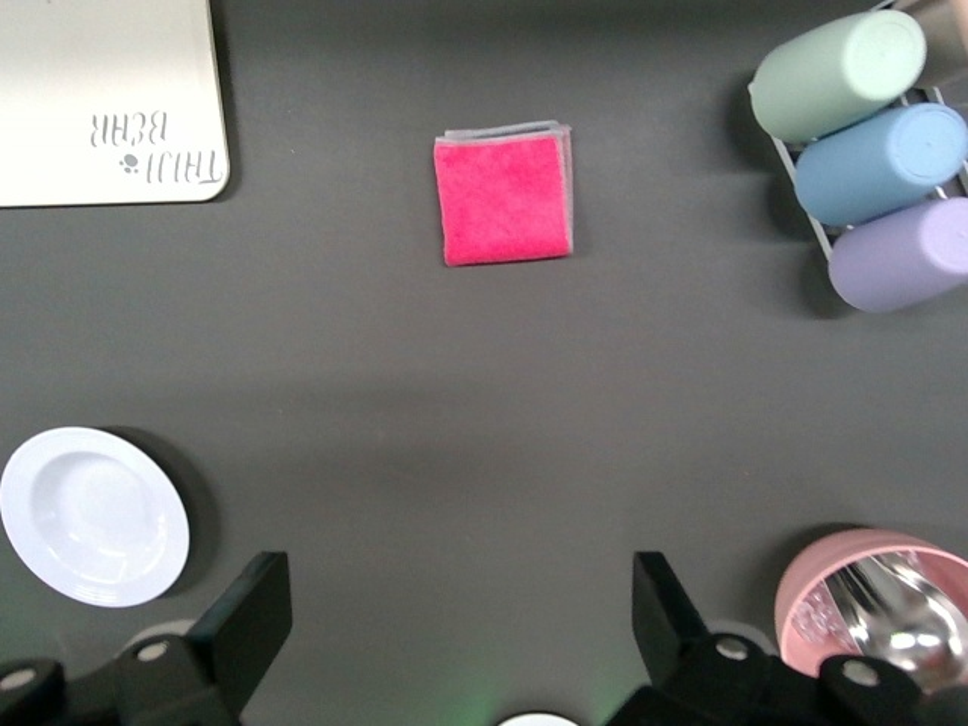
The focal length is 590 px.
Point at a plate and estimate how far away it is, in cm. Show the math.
Position in the image: (96, 521)
Edge pixels: (21, 445), (166, 589)
Size in the image = sqrt((166 - 21)**2 + (589 - 445)**2) = 204 px
True size ~ 22.2 cm
Distance = focal length * true size / size in the image = 590 * 22.2 / 204 = 64.2 cm
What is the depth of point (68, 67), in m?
0.560
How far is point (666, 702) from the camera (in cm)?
8.5
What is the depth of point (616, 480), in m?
0.607
